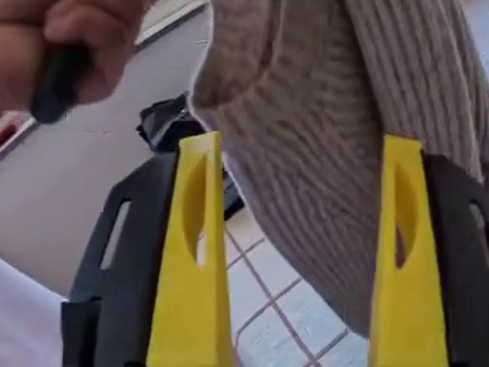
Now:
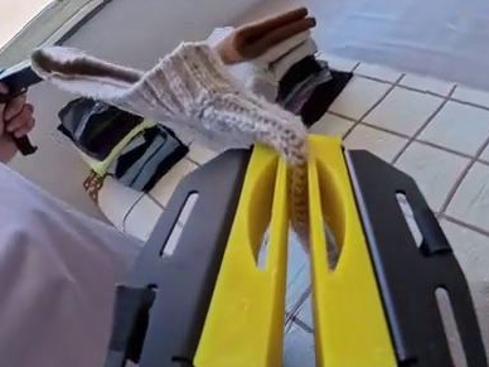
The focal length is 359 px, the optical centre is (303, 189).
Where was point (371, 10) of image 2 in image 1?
out of view
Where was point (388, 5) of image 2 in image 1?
out of view
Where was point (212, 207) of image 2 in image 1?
moved
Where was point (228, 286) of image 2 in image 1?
moved
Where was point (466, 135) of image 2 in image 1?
out of view
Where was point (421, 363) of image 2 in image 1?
on the gripper
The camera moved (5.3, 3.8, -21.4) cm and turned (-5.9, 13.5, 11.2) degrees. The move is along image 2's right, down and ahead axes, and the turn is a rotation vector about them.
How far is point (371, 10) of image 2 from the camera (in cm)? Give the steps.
Same point in image 1: out of view, so can't triangulate
Depth by eye ≈ 148.5 cm
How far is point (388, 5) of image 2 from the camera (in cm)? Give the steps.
Same point in image 1: out of view, so can't triangulate
Depth by eye ≈ 146.8 cm
